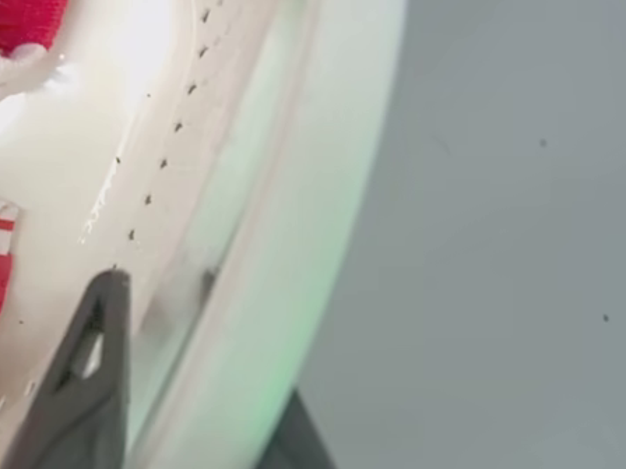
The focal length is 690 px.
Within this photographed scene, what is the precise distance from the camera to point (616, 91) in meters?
0.291

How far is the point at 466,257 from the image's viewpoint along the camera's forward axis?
282 mm

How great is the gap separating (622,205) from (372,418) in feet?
0.406

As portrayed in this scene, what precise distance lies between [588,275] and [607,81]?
74 millimetres

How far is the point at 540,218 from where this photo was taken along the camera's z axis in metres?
0.286

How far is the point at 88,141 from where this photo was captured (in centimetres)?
23.7

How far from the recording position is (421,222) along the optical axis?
10.99 inches

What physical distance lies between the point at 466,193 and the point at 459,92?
0.126ft

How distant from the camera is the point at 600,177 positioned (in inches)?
11.41

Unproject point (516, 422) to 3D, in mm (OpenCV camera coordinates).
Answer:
(75, 72, 284)

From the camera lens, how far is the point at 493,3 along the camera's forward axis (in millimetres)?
285

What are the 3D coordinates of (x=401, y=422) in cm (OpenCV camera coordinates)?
(3.2, 7.2, 27.6)

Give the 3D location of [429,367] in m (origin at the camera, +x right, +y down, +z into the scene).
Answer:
(0.043, 0.051, 0.279)

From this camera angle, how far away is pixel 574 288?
0.288 m

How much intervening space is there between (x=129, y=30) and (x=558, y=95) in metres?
0.163

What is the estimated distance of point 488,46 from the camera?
28.4 centimetres
